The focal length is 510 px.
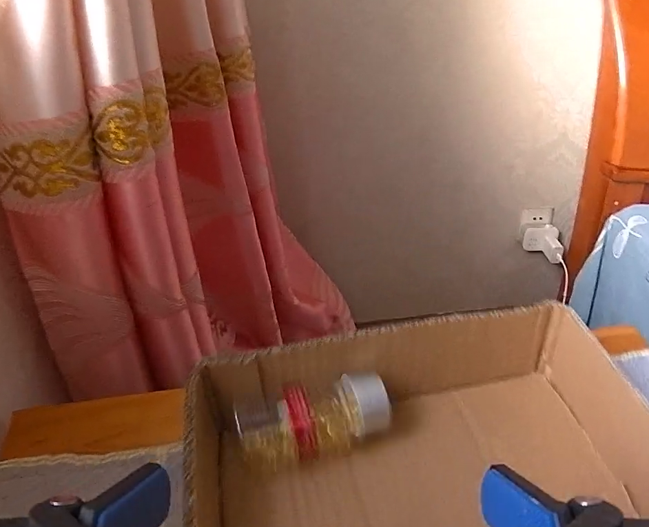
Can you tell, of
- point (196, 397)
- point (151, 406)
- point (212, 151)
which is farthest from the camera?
point (212, 151)

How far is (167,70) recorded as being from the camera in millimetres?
487

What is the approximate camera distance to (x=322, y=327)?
0.782 m

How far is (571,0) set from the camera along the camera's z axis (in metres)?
0.827

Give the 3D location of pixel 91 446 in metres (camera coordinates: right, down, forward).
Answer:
(-0.163, 0.122, 0.314)

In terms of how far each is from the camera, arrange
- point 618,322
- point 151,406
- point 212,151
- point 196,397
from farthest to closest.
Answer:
point 618,322
point 212,151
point 151,406
point 196,397

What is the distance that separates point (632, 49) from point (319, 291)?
2.397 feet

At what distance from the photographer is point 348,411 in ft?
0.952

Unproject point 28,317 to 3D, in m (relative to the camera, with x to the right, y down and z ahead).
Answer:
(-0.276, 0.041, 0.421)

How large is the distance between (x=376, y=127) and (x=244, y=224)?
421 mm

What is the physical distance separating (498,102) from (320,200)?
399 mm

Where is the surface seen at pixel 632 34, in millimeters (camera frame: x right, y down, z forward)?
(553, -447, 750)

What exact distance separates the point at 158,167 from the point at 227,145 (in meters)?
0.165

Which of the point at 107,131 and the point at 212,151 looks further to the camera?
the point at 212,151

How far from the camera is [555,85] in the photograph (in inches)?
36.19

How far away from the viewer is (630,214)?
84.3 centimetres

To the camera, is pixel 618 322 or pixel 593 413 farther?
pixel 618 322

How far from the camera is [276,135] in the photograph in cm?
90.9

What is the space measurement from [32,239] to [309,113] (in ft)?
2.016

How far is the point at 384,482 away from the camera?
0.901 ft

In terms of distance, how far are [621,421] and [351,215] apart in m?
0.772

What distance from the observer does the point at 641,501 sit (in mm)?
228

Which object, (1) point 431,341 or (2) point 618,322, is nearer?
(1) point 431,341
